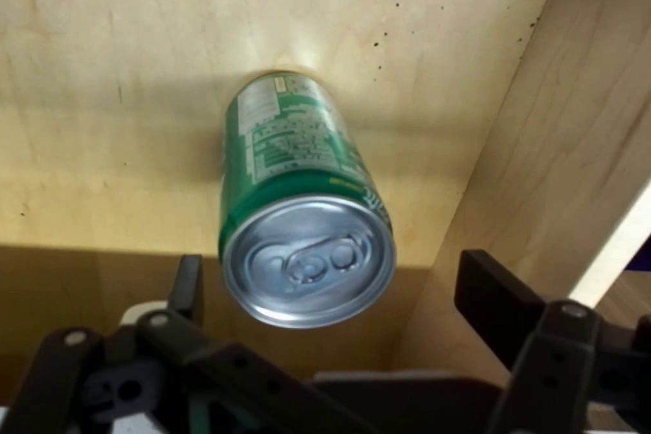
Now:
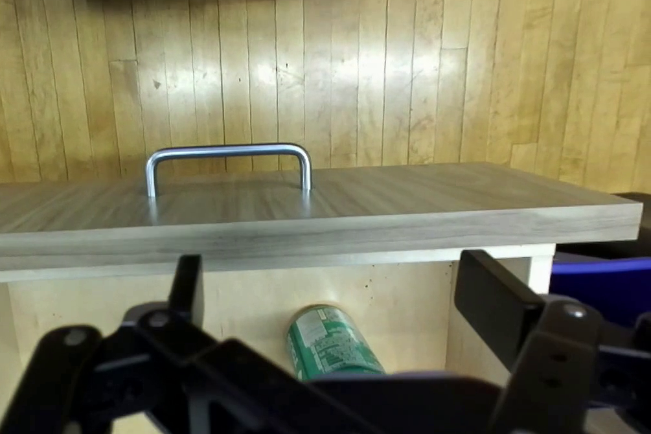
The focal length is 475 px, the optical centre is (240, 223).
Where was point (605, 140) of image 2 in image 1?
out of view
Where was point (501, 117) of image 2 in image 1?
out of view
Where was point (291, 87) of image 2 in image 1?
out of view
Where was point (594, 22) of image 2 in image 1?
out of view
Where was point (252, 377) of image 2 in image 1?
on the gripper
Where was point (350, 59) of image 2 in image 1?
out of view
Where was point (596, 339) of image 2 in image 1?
on the gripper
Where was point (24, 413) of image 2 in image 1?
on the gripper
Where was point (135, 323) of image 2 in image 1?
on the gripper
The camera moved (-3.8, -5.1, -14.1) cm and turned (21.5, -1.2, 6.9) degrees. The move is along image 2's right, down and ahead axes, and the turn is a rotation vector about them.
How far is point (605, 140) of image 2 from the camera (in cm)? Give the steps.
In image 1: out of view, so can't triangulate
Depth ≈ 103.5 cm
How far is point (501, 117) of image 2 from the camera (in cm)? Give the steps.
In image 1: out of view, so can't triangulate
Depth ≈ 100.5 cm
